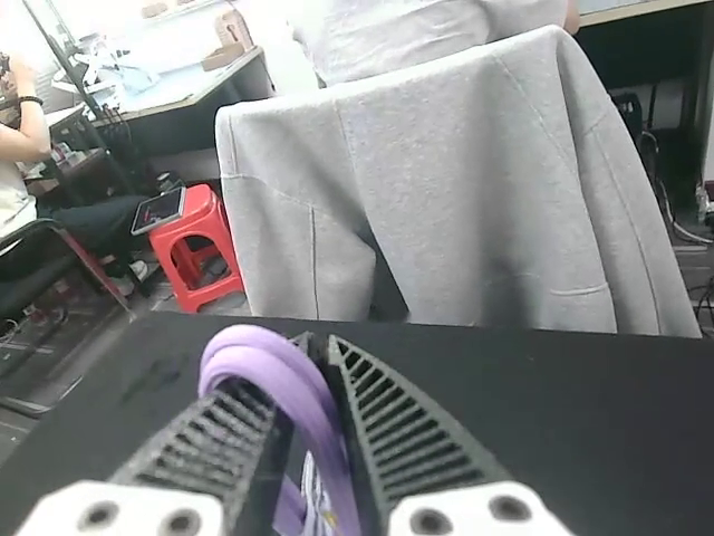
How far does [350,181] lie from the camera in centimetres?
65.4

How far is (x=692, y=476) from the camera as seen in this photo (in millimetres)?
372

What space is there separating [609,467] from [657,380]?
0.095m

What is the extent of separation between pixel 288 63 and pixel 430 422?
240.4 cm

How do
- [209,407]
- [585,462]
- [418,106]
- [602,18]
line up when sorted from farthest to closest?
1. [602,18]
2. [418,106]
3. [585,462]
4. [209,407]

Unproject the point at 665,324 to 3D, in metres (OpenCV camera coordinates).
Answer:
(0.410, 0.080, 0.659)

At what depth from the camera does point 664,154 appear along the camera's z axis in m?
1.545

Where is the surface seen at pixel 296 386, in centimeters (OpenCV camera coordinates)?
(-1.1, 2.6, 10.8)

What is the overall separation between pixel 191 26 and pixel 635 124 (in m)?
1.839

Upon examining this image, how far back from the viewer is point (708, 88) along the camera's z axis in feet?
4.486

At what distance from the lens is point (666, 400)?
42.2 centimetres

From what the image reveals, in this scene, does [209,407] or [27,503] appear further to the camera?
[27,503]

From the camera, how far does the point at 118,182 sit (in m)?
2.053

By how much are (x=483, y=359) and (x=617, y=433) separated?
0.454 ft

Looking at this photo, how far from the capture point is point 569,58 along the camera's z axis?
528 mm

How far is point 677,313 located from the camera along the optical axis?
65.1cm

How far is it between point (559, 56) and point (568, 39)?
17 mm

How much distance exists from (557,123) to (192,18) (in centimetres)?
213.7

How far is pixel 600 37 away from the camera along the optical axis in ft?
4.562

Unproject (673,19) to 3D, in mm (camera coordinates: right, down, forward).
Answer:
(855, -644, 1330)

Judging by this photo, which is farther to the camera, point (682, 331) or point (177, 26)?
point (177, 26)

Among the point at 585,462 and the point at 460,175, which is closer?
the point at 585,462

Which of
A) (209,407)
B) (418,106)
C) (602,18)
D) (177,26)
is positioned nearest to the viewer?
(209,407)
